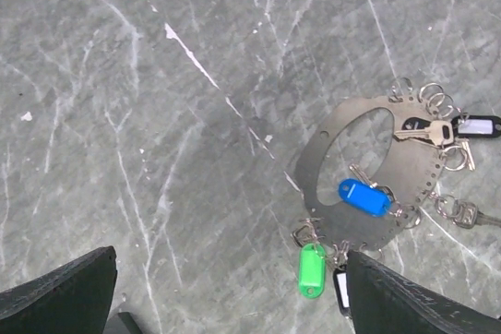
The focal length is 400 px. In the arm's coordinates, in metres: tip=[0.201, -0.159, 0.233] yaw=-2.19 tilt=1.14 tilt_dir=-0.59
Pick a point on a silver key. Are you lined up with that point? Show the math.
Silver key: at (468, 219)
Going straight down, the gripper lands at: (255, 290)
Offset right in the image ≈ 0.195 m
Offset up in the image ≈ 0.063 m
Image right, in the arm's axes = (cos(yaw), sin(yaw)) = (cos(-2.19), sin(-2.19)) = (-0.580, -0.814)
Image up, in the arm's axes = (-sin(yaw), cos(yaw)) = (0.814, -0.580)
Move = offset right × image right + offset up × image up = 0.195 × (-0.580, -0.814) + 0.063 × (0.814, -0.580) = (-0.062, -0.195) m
New position = tip + move = (0.201, -0.159) + (-0.062, -0.195) = (0.139, -0.354) m
Distance to move = √((-0.062)² + (-0.195)²) = 0.205 m
Lined up (within 0.02 m)? 0.205 ≥ 0.02, so no
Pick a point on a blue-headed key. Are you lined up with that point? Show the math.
Blue-headed key: at (368, 198)
Going straight down, the gripper lands at: (255, 290)
Offset right in the image ≈ 0.105 m
Offset up in the image ≈ 0.081 m
Image right, in the arm's axes = (cos(yaw), sin(yaw)) = (cos(-2.19), sin(-2.19)) = (-0.580, -0.814)
Image up, in the arm's axes = (-sin(yaw), cos(yaw)) = (0.814, -0.580)
Move = offset right × image right + offset up × image up = 0.105 × (-0.580, -0.814) + 0.081 × (0.814, -0.580) = (0.005, -0.132) m
New position = tip + move = (0.201, -0.159) + (0.005, -0.132) = (0.206, -0.291) m
Distance to move = √(0.005² + (-0.132)²) = 0.132 m
Lined up (within 0.02 m)? 0.132 ≥ 0.02, so no
